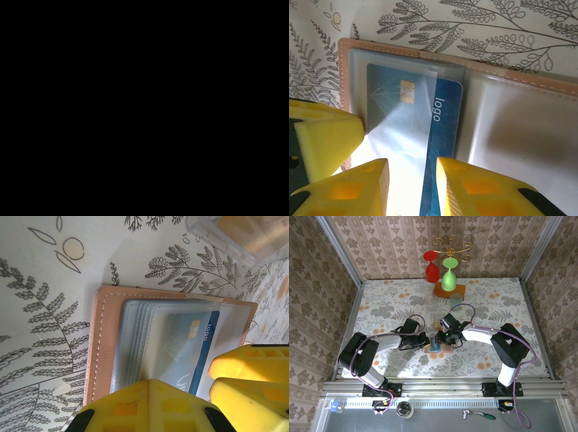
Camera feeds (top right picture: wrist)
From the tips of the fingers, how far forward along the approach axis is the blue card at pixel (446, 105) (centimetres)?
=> about 1.4 centimetres
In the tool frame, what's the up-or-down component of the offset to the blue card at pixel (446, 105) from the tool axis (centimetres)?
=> up by 2.4 centimetres
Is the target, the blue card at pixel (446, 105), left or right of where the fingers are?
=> right
